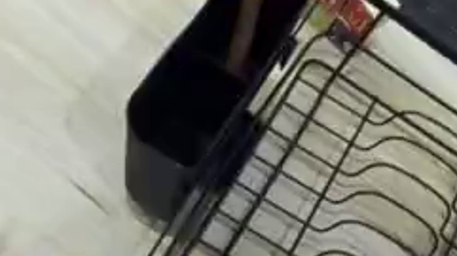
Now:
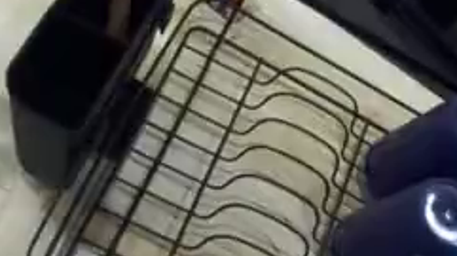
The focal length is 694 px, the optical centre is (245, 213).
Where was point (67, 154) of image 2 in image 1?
[179, 189]
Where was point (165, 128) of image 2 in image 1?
[272, 162]
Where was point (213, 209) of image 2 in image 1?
[314, 253]
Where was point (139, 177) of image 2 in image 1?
[241, 211]
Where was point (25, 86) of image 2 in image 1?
[143, 117]
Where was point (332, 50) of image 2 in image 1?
[452, 93]
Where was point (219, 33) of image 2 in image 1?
[334, 67]
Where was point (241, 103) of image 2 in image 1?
[352, 142]
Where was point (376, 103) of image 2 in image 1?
out of view
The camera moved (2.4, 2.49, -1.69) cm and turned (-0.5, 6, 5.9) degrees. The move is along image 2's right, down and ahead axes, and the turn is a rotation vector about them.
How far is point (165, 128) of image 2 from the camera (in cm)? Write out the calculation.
In image 1: (272, 162)
Lens distortion: small
Corrected for the turn = (272, 162) rotated by (0.5, -6, -5.9) degrees = (194, 157)
Shift in x = 194 − 165 = 29 px
Pixels from centre = 194 − 245 = -51 px
Depth = (focal length × move right − pixels from centre × move ahead) ÷ shift = (694 × 2.4 − (-51) × (-1.69)) ÷ 29 = (1665.6 − 86.19) ÷ 29 = 1579.41 ÷ 29 = 54.5 cm
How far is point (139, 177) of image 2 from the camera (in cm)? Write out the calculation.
In image 1: (241, 211)
Lens distortion: small
Corrected for the turn = (241, 211) rotated by (0.5, -6, -5.9) degrees = (168, 209)
Shift in y = 209 − 177 = 32 px
Pixels from centre = 209 − 213 = -4 px
Depth = (focal length × move down − pixels from centre × move ahead) ÷ shift = (694 × 2.49 − (-4) × (-1.69)) ÷ 32 = (1728.06 − 6.76) ÷ 32 = 1721.3 ÷ 32 = 53.8 cm
